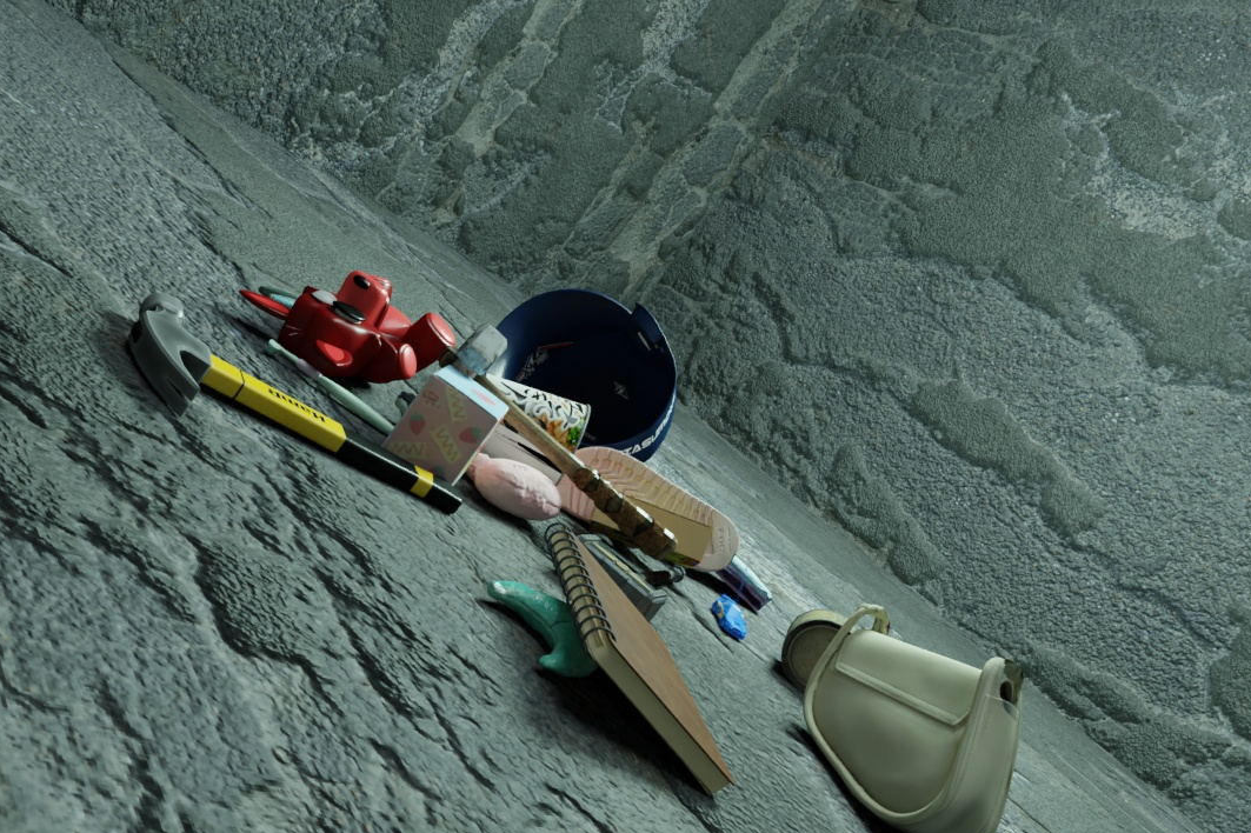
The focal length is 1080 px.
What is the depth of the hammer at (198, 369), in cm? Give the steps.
Edge pixels: (141, 302), (450, 514)
Real span across the view ≈ 31.8 cm
Span in the image = sqrt((450 - 141)^2 + (514 - 302)^2) = 375 px
Depth = focal length * real span / span in the image = 1080 * 31.8 / 375 = 91.6 cm
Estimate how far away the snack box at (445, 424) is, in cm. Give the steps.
Edge pixels: (477, 382), (416, 466)
Real span across the view ≈ 10.1 cm
Span in the image = sqrt((477 - 416)^2 + (466 - 382)^2) = 104 px
Depth = focal length * real span / span in the image = 1080 * 10.1 / 104 = 104.9 cm
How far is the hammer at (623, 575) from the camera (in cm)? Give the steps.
Edge pixels: (573, 534), (666, 596)
Real span across the view ≈ 12.1 cm
Span in the image = sqrt((666 - 573)^2 + (596 - 534)^2) = 112 px
Depth = focal length * real span / span in the image = 1080 * 12.1 / 112 = 116.7 cm
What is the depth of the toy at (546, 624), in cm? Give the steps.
Edge pixels: (514, 581), (584, 677)
Real span across the view ≈ 9.3 cm
Span in the image = sqrt((584 - 514)^2 + (677 - 581)^2) = 119 px
Depth = focal length * real span / span in the image = 1080 * 9.3 / 119 = 84.4 cm
